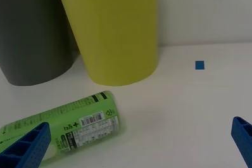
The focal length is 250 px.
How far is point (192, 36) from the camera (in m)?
0.616
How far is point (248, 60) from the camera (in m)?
0.527
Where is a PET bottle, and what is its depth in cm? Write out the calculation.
Location: (66, 129)
Edge pixels: (46, 111), (61, 153)
Span in the image = √((61 - 46)² + (153 - 111)²) = 45 px
True span ≈ 6.1 cm
Distance from the camera = focal length · true span / span in the image = 250 · 6.1 / 45 = 33.9 cm
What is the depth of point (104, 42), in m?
0.448
